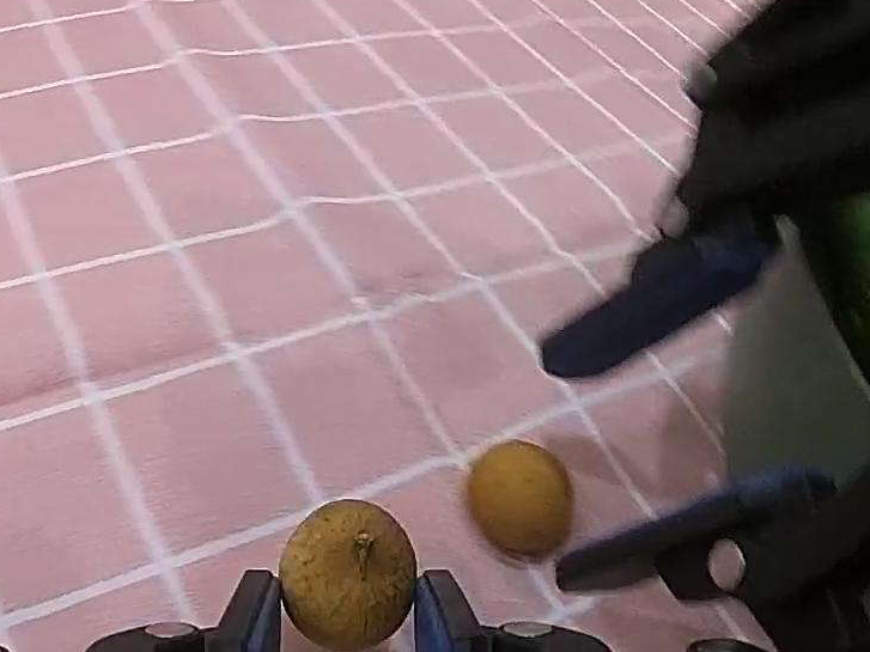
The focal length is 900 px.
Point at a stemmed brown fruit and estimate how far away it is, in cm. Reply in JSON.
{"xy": [348, 573], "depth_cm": 15.5}
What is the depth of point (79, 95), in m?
0.29
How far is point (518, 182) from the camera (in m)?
0.30
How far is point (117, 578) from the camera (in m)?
0.18
